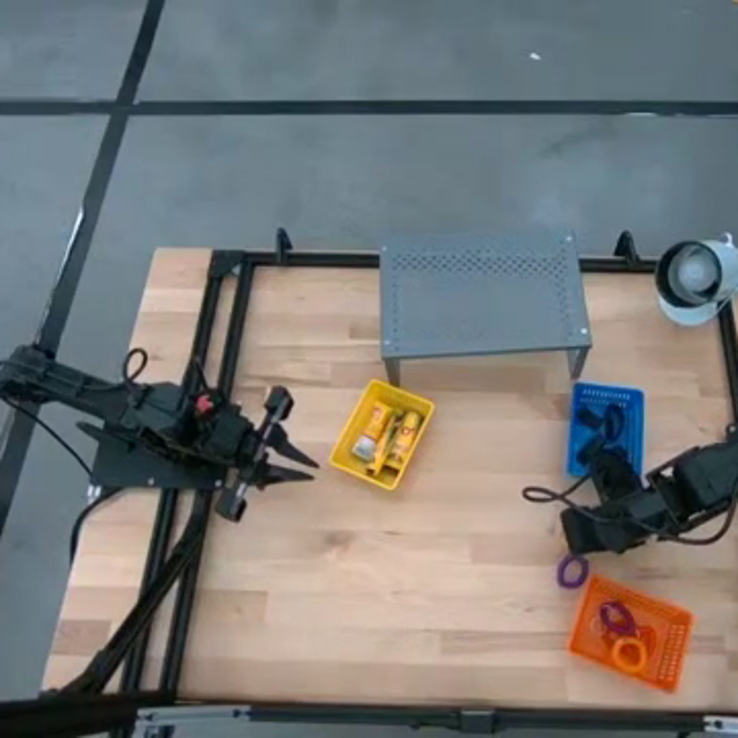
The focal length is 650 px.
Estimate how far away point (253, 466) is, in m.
0.83
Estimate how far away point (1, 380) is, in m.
0.94
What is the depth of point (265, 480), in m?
0.87
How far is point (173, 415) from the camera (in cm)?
78.4
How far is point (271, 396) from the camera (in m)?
0.87
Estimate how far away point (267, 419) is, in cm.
87.1
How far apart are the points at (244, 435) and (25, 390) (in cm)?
35.3
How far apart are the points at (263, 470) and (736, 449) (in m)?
0.58
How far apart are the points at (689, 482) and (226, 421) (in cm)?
56.4
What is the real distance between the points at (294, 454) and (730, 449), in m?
0.54
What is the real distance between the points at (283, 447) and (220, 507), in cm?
10.6
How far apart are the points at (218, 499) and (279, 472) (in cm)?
8.0
